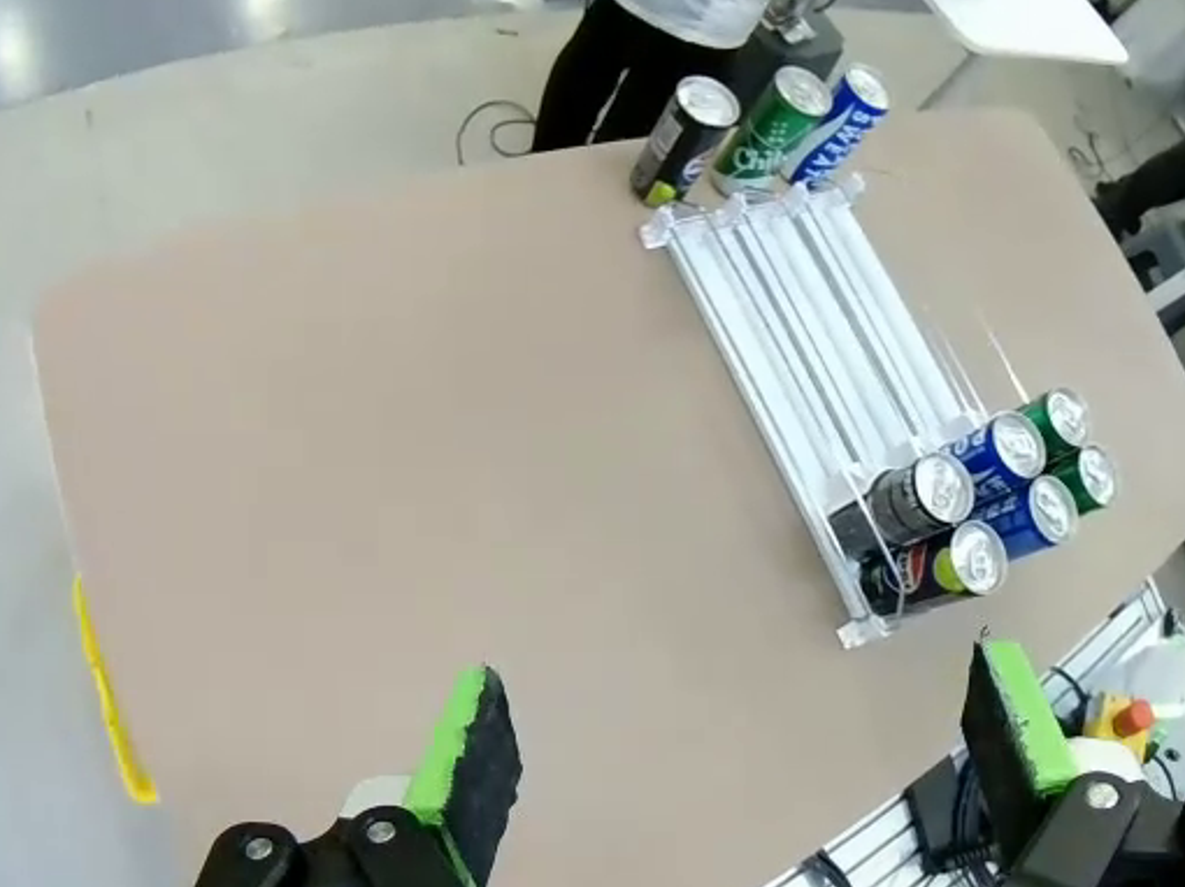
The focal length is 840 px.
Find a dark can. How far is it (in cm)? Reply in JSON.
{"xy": [916, 500], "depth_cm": 55.2}
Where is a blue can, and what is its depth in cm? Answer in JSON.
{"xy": [858, 98], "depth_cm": 68.4}
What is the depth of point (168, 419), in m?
0.485
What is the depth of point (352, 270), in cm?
57.3
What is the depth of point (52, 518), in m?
1.115
